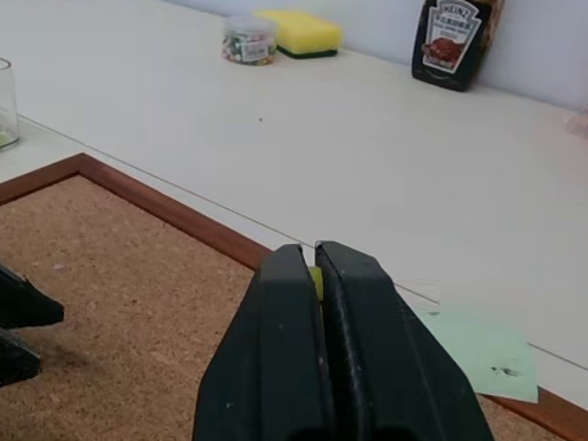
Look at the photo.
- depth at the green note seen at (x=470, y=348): 26.8 centimetres
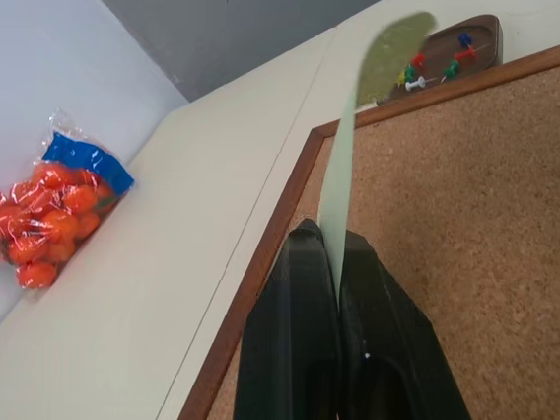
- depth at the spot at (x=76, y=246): 52.1 centimetres
